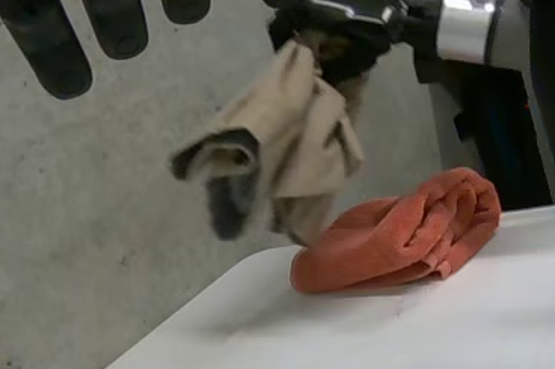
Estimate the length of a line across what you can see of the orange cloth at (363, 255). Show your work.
Physical size ≈ 26.3 cm
Edges: (291, 283), (498, 204)
Size in pixels = √((498 − 291)² + (283 − 204)²) = 222 px
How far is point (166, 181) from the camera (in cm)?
89.9
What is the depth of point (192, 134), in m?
0.952
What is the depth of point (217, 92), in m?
1.013
